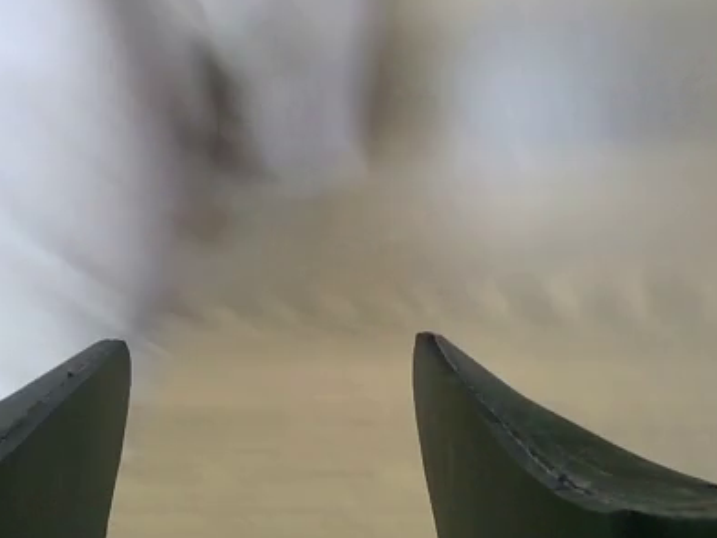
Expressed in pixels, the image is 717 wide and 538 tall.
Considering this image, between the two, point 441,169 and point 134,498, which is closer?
point 441,169

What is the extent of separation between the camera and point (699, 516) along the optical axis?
46mm

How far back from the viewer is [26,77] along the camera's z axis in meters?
0.189

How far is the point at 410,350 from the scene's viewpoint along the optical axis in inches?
9.42

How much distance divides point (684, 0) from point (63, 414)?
0.575ft

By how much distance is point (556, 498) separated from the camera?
0.232 ft

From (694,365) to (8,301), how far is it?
0.224 metres

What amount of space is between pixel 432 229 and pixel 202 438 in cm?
11.3

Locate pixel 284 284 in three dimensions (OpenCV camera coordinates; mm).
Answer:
(-23, 5, 225)

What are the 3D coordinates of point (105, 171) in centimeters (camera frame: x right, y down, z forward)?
(-7.3, -2.8, 20.4)

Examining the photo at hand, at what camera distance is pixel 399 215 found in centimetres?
21.4

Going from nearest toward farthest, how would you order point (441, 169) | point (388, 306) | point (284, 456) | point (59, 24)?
point (59, 24) < point (441, 169) < point (388, 306) < point (284, 456)

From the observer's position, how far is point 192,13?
0.183 m

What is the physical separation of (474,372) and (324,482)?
16.2cm

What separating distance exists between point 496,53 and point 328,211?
63 millimetres

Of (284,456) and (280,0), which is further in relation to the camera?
(284,456)

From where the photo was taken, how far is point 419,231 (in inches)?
8.56

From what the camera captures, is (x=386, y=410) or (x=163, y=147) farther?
(x=386, y=410)

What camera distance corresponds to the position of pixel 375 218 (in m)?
0.215

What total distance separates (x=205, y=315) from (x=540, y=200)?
0.356ft

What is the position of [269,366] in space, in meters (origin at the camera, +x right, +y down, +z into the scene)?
(-0.030, 0.033, 0.241)

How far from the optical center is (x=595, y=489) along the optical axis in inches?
2.92

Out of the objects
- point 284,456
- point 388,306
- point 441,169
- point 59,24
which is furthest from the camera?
point 284,456
